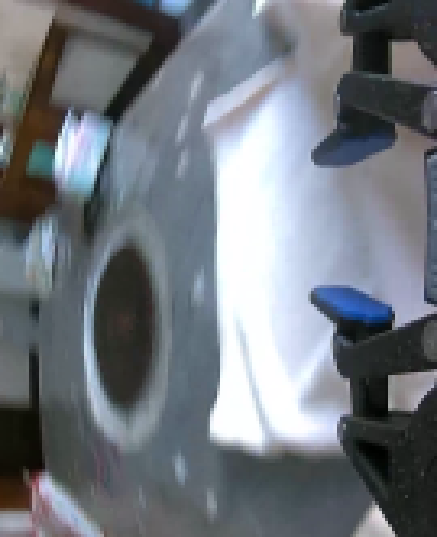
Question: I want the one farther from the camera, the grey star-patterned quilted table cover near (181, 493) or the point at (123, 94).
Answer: the point at (123, 94)

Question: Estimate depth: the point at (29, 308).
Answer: 404.1 centimetres

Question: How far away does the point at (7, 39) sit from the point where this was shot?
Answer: 184.7 centimetres

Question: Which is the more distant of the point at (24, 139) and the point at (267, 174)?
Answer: the point at (24, 139)

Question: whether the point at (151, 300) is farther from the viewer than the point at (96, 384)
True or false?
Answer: false

